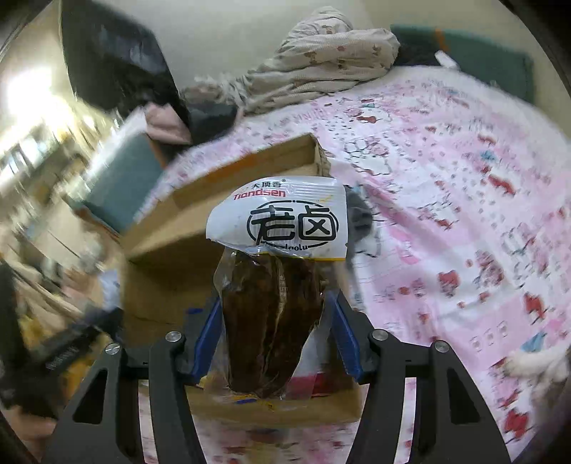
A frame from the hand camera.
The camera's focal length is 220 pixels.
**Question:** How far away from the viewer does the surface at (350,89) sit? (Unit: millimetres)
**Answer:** 660 millimetres

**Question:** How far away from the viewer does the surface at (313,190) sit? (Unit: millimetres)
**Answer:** 116 millimetres

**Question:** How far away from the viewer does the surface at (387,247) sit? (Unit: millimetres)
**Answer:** 260 millimetres

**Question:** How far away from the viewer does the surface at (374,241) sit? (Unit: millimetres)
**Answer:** 275 millimetres

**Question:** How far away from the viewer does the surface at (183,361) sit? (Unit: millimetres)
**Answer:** 65 millimetres

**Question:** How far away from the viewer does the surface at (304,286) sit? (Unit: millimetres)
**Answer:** 103 millimetres

